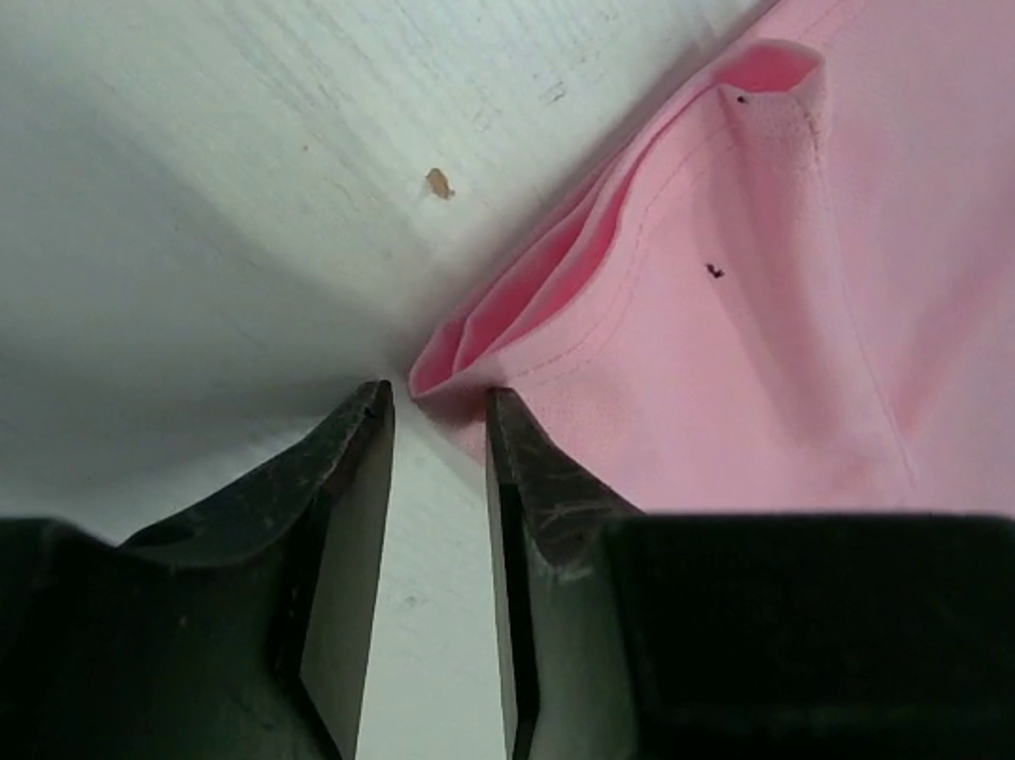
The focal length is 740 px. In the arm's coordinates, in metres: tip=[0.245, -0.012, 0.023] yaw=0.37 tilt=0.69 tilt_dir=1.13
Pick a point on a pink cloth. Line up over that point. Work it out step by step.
Pink cloth: at (870, 165)
Where the gripper would land: (434, 399)
Offset right in the picture ≈ 0.135 m
Offset up in the picture ≈ 0.032 m
Picture right, in the arm's axes = (cos(yaw), sin(yaw)) = (cos(0.37), sin(0.37)) = (0.932, 0.362)
Picture up, in the arm's axes = (-sin(yaw), cos(yaw)) = (-0.362, 0.932)
Move = offset right · picture right + offset up · picture up = 0.135 · (0.932, 0.362) + 0.032 · (-0.362, 0.932) = (0.114, 0.079) m
Target = tip + move = (0.245, -0.012) + (0.114, 0.079) = (0.359, 0.067) m
Distance to move = √(0.114² + 0.079²) = 0.139 m
Lined up before moving (within 0.02 m)? 0.139 ≥ 0.02, so no
